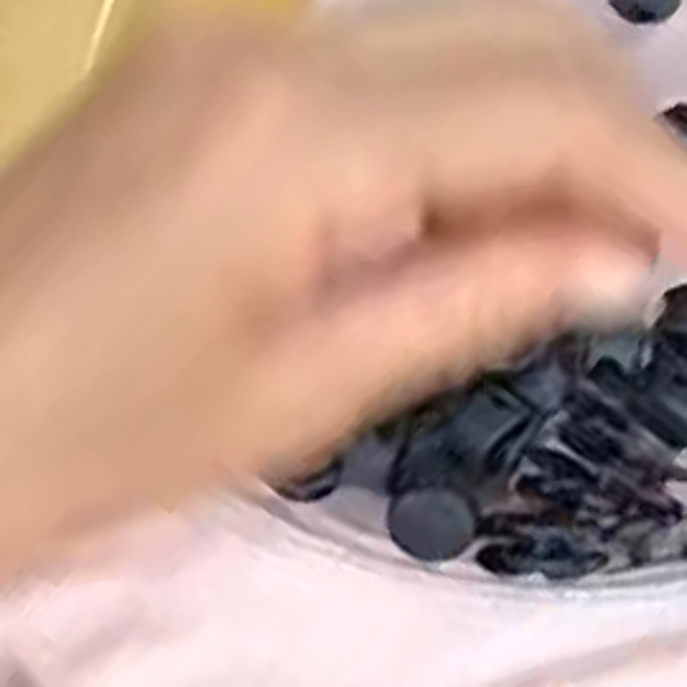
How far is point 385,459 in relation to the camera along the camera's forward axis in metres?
0.292

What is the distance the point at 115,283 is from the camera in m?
0.195

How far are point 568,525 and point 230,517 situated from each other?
66 mm

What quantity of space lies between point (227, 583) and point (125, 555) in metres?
0.021

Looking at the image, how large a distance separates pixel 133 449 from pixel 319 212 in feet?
0.141

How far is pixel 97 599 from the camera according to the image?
305 mm

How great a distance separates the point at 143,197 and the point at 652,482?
140 mm

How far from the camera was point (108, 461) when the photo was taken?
0.688ft

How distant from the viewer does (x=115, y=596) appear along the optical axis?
0.305 m

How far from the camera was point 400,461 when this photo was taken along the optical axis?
0.291 metres

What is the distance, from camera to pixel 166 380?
0.203 m

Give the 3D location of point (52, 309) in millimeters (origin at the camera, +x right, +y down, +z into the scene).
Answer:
(-37, -4, 196)

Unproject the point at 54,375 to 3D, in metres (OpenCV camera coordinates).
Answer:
(-0.037, 0.004, 0.201)

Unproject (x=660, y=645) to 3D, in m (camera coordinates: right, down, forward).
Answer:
(0.059, 0.056, 0.287)

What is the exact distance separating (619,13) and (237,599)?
0.503ft

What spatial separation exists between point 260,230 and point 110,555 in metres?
0.132

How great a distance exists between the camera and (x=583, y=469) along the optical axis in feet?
0.963

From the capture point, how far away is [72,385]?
20.2cm
